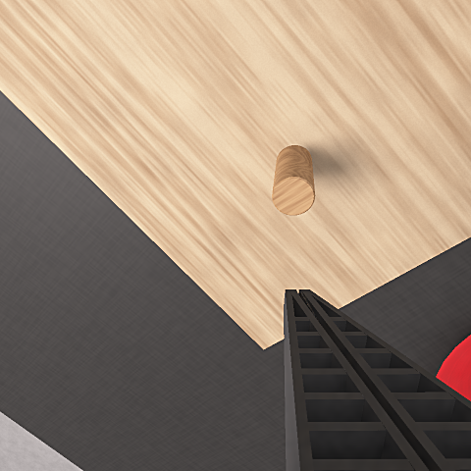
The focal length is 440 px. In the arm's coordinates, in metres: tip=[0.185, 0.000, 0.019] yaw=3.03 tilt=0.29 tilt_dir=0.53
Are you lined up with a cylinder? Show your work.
Cylinder: at (293, 181)
Spot straight below the gripper: (296, 187)
Error right in the picture ~ -0.002 m
Error up in the picture ~ 0.004 m
Picture right, in the arm's axes = (cos(yaw), sin(yaw)) = (cos(3.03), sin(3.03)) = (-0.994, 0.111)
Picture up, in the arm's axes = (-sin(yaw), cos(yaw)) = (-0.111, -0.994)
Move = error right * picture right + error up * picture up = -0.002 * (-0.994, 0.111) + 0.004 * (-0.111, -0.994) = (0.002, -0.004) m
New position = tip + move = (0.185, 0.000) + (0.002, -0.004) = (0.187, -0.004) m
Distance to move = sqrt(0.002**2 + (-0.004)**2) = 0.004 m
Lined up (within 0.02 m)? 0.004 < 0.02, so yes
